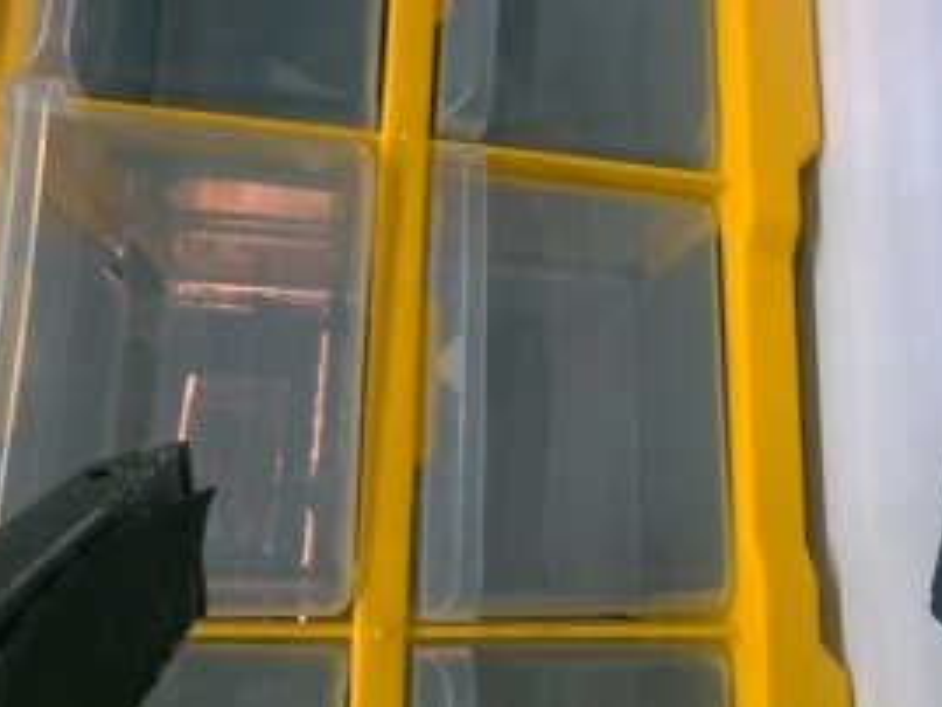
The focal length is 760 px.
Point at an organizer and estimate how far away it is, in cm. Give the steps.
Pixel: (576, 502)
Edges: (572, 187), (572, 610)
Apparent size = 610 - 187 = 423 px
Physical size ~ 11.1 cm
Depth = focal length * physical size / apparent size = 760 * 11.1 / 423 = 19.9 cm
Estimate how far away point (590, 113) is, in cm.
20.7
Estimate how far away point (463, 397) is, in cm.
17.8
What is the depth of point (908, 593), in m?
0.171
